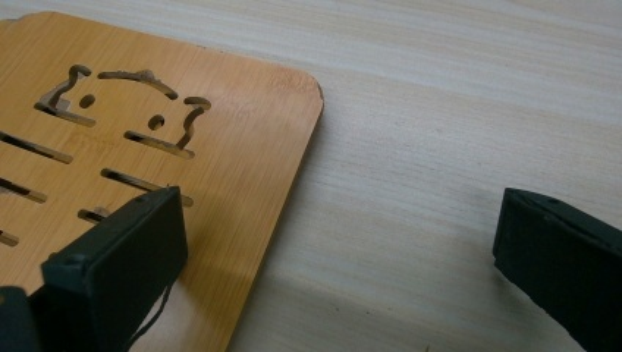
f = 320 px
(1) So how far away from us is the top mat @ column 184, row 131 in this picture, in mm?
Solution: Depth: 114 mm.
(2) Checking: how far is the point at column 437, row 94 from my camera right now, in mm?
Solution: The point at column 437, row 94 sits about 121 mm away.
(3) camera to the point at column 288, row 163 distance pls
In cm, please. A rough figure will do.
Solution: About 11 cm.
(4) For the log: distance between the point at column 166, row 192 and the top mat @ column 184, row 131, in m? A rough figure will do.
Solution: 0.05 m
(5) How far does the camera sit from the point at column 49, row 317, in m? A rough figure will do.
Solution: 0.05 m from the camera.
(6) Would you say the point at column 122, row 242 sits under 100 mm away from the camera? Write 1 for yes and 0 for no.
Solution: 1
